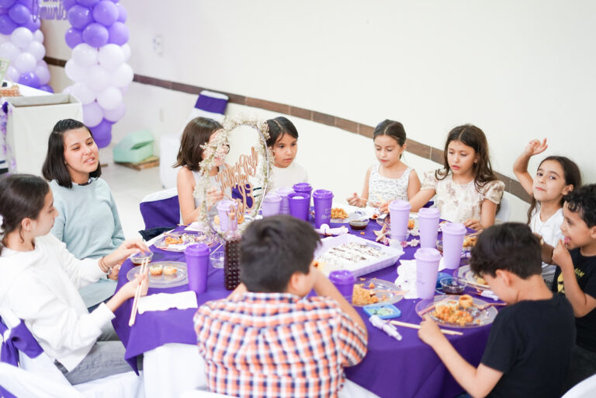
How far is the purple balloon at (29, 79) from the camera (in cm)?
693.8
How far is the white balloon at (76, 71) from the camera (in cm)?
600.8
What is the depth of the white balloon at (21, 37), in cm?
673.0
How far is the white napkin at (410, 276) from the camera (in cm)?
228.3
